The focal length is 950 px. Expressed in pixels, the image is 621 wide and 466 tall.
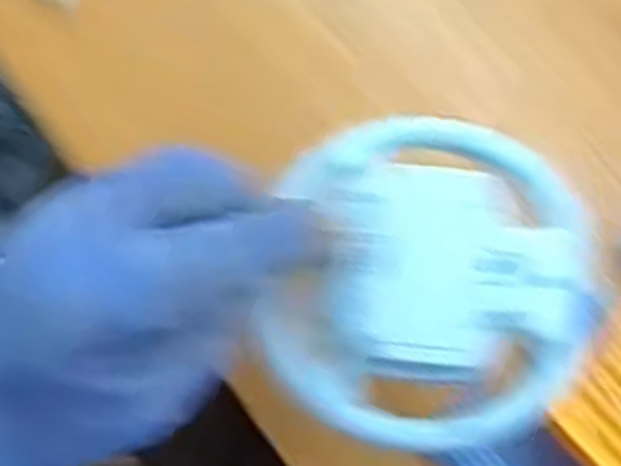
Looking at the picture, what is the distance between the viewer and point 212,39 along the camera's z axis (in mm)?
417

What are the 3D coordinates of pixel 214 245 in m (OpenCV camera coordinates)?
(-0.028, 0.003, 0.280)

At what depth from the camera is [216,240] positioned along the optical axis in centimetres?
28.0

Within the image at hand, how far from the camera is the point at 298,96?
413 mm

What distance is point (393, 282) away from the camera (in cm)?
28.4

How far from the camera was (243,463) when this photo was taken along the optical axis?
47.4 cm

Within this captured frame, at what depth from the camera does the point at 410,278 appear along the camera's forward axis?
11.23 inches

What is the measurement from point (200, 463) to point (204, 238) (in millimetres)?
225

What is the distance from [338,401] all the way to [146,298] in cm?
6.5

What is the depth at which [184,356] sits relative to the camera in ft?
0.948

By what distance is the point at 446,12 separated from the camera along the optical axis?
1.357ft

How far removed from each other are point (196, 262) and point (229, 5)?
0.574 ft

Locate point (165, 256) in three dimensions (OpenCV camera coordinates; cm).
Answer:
(-4.2, 0.7, 27.6)

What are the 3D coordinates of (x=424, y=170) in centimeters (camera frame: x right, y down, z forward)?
(3.6, -2.0, 29.9)

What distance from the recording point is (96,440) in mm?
285
